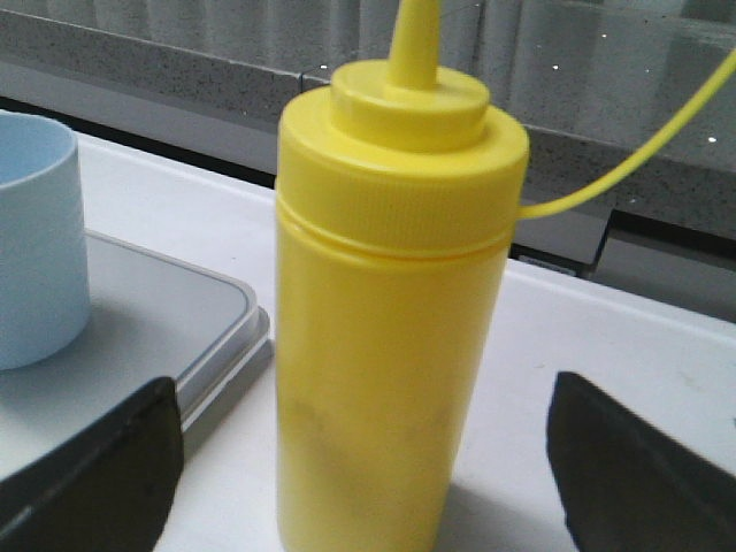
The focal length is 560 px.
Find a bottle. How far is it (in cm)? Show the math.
Pixel: (392, 322)
Opposite edges: (277, 276), (500, 276)
Span in the image = 500 - 277 = 223 px
Actual span ≈ 5.5 cm
Distance = focal length * actual span / span in the image = 560 * 5.5 / 223 = 13.8 cm
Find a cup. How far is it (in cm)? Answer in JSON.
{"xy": [36, 240], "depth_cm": 20.1}
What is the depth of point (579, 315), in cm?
35.0
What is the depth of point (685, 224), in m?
0.333
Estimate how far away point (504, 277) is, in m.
0.380
